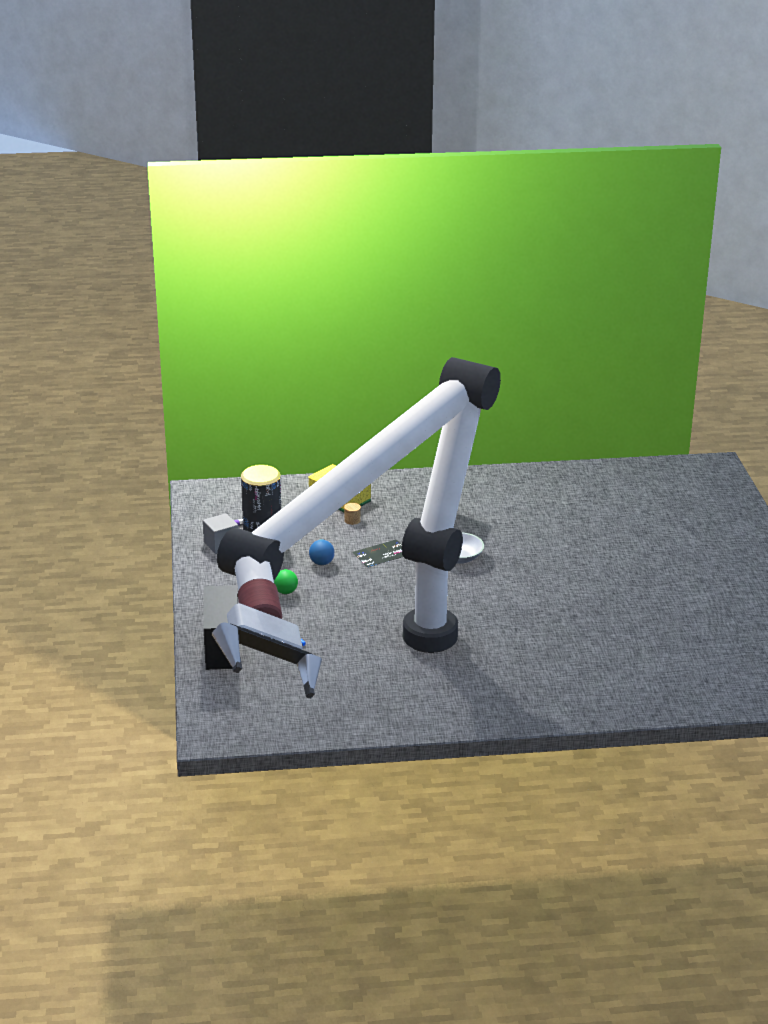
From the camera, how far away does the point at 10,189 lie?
6855 mm

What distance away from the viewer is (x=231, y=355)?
3406mm

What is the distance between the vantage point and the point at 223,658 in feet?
8.756

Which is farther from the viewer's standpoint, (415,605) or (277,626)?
(415,605)

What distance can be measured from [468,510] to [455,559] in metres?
0.434

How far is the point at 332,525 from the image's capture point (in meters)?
3.046

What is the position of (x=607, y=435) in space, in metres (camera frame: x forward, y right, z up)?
(3.592, 0.454, 0.155)

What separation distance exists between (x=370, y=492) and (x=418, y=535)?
476 millimetres

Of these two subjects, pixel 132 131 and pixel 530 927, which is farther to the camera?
pixel 132 131

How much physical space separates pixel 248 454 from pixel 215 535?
0.594 m

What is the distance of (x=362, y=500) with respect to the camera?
3.098 m

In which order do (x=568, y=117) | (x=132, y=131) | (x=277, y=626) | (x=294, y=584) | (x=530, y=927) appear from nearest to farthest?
(x=277, y=626)
(x=294, y=584)
(x=530, y=927)
(x=568, y=117)
(x=132, y=131)

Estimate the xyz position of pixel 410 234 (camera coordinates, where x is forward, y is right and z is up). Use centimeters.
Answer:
(332.3, 5.0, 52.1)

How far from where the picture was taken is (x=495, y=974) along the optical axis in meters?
3.281

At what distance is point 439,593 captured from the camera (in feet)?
8.806

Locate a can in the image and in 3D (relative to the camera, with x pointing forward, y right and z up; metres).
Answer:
(260, 495), at (2.937, -0.205, 0.027)

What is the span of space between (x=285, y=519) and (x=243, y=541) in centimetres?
6.9

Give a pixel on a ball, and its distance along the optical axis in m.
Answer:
(286, 582), 2.834 m

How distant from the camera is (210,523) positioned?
296.3 cm
